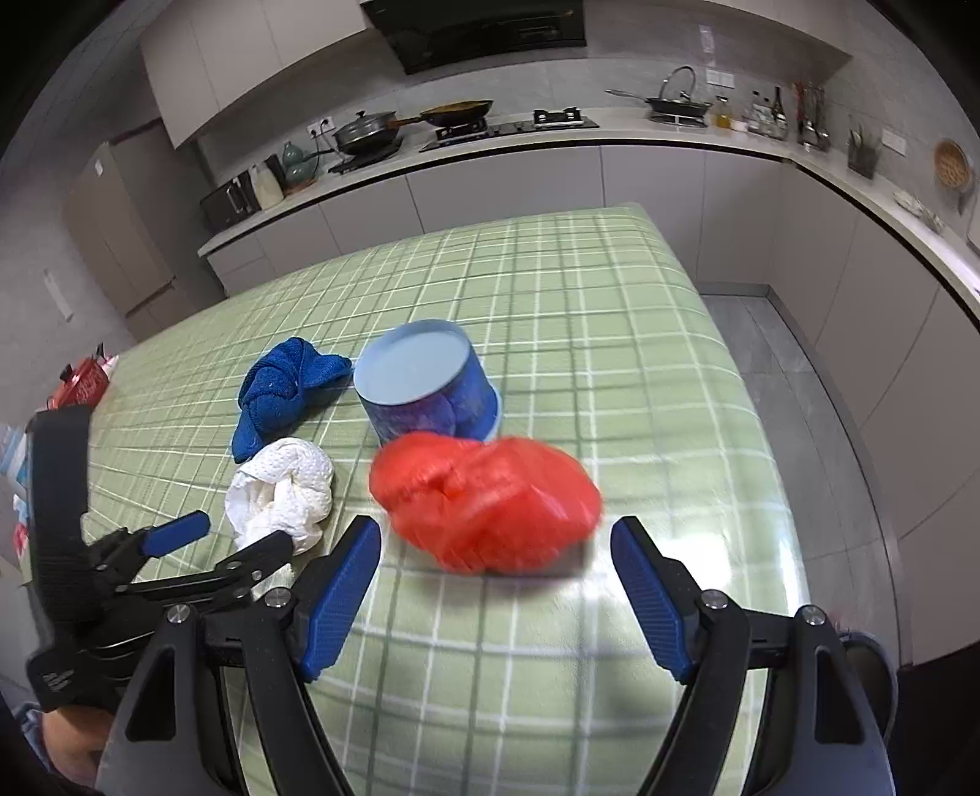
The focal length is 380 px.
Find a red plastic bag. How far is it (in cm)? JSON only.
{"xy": [486, 504], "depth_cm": 12.7}
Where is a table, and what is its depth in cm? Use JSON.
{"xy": [612, 342], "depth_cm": 25.1}
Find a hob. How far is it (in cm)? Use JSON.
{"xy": [467, 132], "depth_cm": 128.8}
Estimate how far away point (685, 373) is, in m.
0.220
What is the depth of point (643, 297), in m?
0.276
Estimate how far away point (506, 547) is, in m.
0.132
